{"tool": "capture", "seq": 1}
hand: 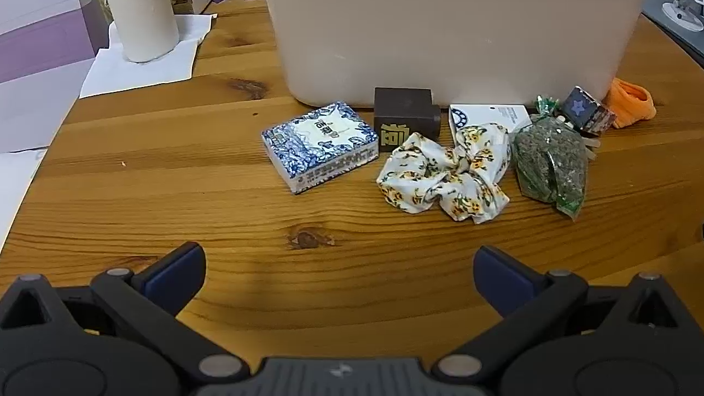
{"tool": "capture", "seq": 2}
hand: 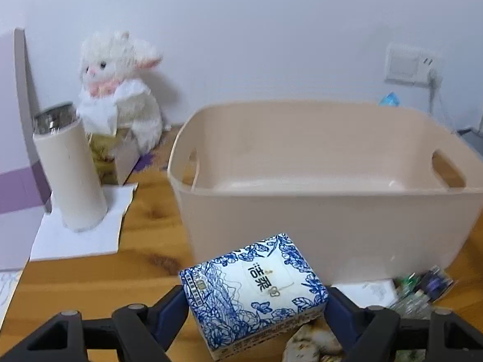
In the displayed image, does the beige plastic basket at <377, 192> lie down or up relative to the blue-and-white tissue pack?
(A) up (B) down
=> (A)
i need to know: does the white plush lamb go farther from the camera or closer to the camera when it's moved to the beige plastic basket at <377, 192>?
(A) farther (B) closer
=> (B)
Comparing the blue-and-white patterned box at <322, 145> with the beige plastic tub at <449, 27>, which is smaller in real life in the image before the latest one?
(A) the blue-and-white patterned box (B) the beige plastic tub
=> (A)
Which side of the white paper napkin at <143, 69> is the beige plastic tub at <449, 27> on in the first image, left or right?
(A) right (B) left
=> (A)
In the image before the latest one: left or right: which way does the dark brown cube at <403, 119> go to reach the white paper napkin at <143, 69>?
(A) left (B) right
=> (A)
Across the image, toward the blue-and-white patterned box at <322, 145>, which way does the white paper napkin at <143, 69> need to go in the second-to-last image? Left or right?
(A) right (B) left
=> (A)
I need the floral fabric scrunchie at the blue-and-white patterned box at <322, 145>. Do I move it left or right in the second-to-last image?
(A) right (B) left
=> (B)
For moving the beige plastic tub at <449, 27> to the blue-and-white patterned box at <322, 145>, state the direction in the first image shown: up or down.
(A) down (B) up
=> (A)
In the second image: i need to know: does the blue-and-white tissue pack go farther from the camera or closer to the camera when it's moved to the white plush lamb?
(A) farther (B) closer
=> (A)
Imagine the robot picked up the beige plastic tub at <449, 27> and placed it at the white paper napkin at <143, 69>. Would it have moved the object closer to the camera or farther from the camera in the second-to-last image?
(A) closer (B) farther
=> (B)
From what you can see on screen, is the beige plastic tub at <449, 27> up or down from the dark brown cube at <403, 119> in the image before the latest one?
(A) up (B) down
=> (A)
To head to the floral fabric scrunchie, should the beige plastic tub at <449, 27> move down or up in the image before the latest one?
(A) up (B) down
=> (B)
